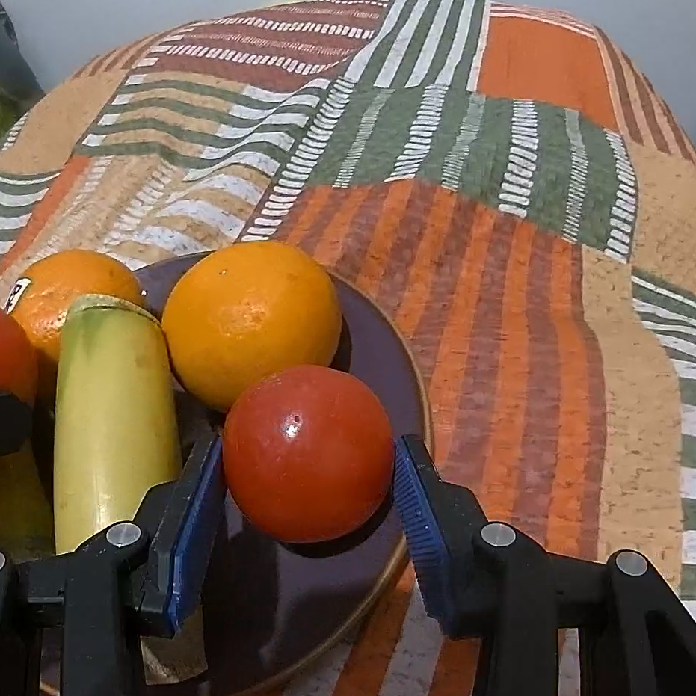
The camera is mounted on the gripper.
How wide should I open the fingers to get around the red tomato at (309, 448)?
That'd be about 4.1 cm.
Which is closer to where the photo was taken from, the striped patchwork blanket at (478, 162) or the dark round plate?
The dark round plate sits closer.
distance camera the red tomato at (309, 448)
The depth is 9.9 cm.
